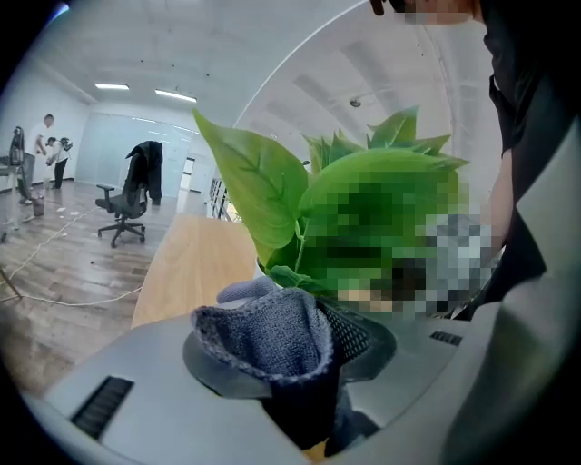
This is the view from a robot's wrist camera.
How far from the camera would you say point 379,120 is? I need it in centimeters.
246.6cm.
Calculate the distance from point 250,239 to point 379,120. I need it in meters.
4.107m.
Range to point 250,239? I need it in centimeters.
51.0cm.
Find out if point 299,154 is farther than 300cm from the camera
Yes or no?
Yes.
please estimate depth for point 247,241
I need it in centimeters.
48.5cm.
